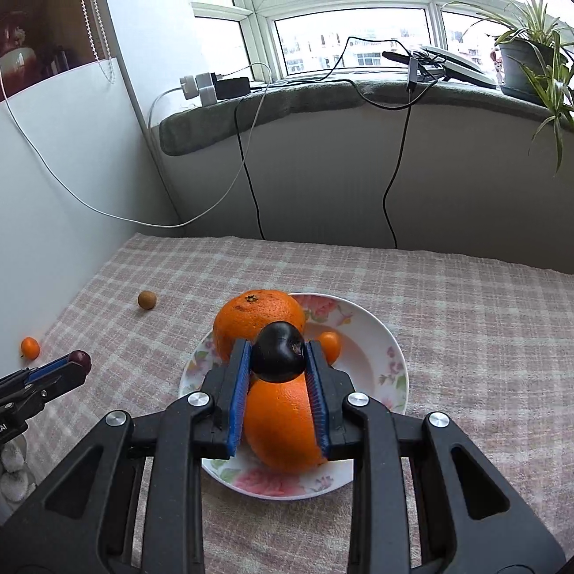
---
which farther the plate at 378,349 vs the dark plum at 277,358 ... the plate
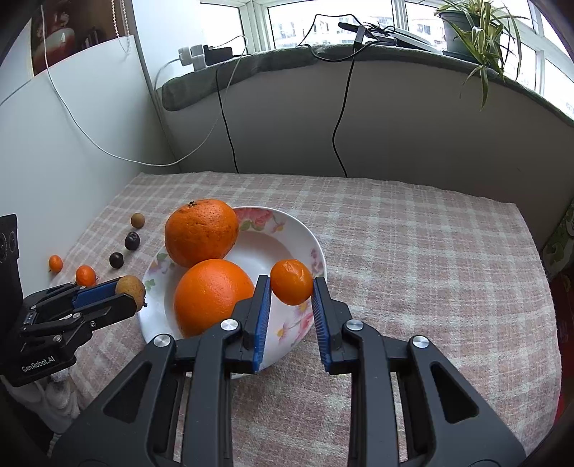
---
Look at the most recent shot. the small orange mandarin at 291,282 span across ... 1 in
